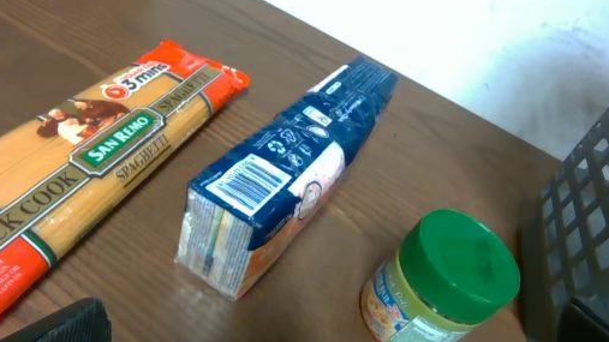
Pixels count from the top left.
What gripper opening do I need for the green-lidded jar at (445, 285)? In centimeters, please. The green-lidded jar at (445, 285): about 6.1 centimeters.
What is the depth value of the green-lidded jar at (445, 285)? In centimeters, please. 21.1 centimeters.
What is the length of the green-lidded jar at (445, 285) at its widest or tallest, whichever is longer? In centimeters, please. It comes to about 10.1 centimeters.
